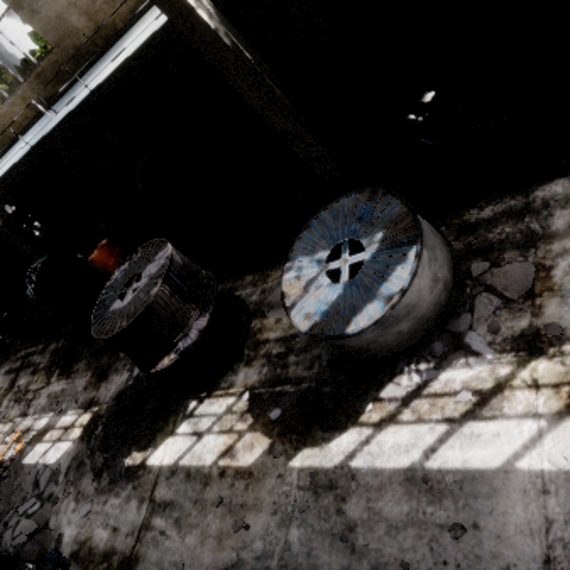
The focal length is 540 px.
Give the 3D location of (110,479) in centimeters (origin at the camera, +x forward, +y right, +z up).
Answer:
(939, -311, -343)

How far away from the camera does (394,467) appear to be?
20.4ft

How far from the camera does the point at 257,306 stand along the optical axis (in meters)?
9.57

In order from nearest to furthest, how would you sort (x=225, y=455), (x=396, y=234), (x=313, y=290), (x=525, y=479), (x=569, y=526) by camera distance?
(x=569, y=526), (x=525, y=479), (x=396, y=234), (x=313, y=290), (x=225, y=455)

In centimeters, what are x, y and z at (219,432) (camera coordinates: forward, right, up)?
(835, -106, -224)

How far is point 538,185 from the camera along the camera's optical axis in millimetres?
7197

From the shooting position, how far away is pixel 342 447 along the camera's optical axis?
6791 millimetres

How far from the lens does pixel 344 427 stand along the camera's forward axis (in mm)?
6949

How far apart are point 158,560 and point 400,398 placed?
4.14 meters

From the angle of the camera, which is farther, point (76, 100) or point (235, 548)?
point (76, 100)

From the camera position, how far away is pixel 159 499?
27.3 ft

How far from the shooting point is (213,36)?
8043 mm

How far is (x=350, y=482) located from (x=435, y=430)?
1.13 meters

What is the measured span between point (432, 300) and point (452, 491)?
2.06 metres

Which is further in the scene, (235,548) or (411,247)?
(235,548)

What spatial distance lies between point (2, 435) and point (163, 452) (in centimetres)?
746

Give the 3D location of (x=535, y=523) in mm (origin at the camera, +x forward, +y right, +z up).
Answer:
(5120, 2090, -2029)

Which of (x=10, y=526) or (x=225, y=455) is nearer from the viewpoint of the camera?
(x=225, y=455)

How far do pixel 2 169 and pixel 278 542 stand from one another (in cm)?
1179

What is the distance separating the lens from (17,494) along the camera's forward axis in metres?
11.4

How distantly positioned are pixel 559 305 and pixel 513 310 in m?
0.45

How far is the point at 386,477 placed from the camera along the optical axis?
6.22m

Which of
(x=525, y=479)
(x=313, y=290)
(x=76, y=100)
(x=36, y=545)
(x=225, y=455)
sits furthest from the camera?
(x=76, y=100)
